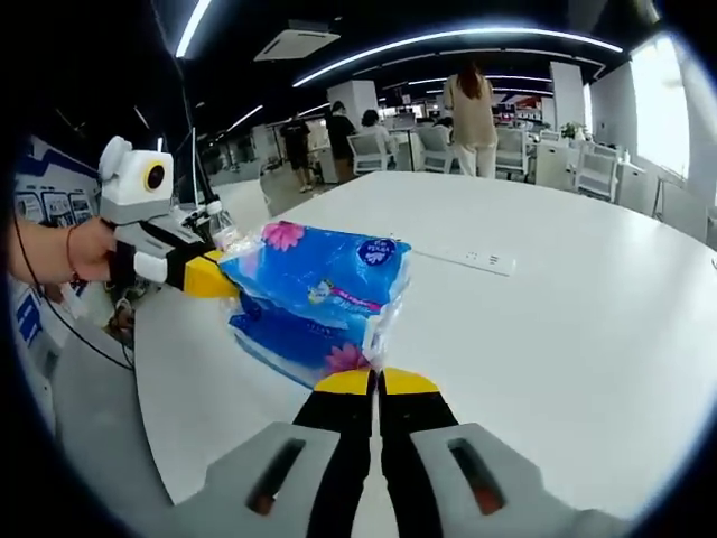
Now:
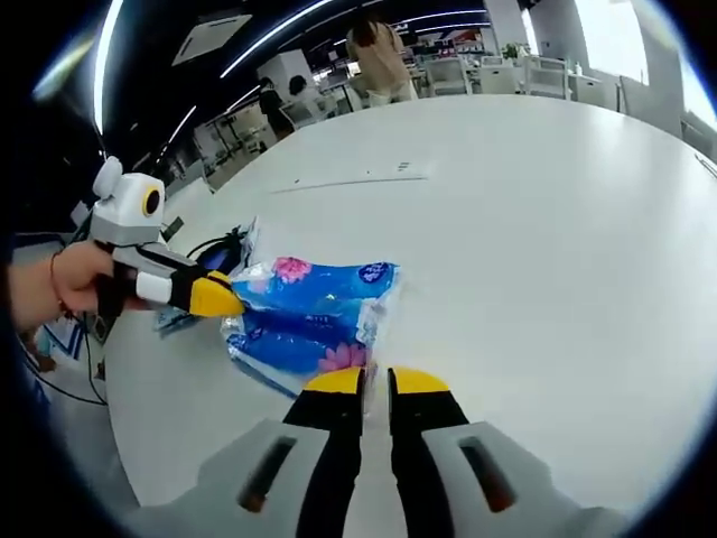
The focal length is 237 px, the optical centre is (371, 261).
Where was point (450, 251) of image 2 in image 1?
[526, 337]
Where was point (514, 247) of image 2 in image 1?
[560, 340]
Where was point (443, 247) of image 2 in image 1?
[521, 333]
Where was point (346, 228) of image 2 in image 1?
[456, 303]
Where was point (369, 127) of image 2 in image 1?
[452, 200]
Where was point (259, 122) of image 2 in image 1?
[319, 142]
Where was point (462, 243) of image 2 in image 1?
[532, 333]
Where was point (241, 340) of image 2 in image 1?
moved
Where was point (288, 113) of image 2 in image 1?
[354, 143]
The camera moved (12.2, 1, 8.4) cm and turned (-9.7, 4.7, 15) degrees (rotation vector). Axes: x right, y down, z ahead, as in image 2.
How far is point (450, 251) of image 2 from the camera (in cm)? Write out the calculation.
In image 1: (526, 337)
Lens distortion: too large to triangulate
Depth by eye: about 17.6 cm
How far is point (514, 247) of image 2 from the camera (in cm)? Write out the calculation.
In image 1: (560, 340)
Lens distortion: too large to triangulate
Depth by eye: about 15.7 cm
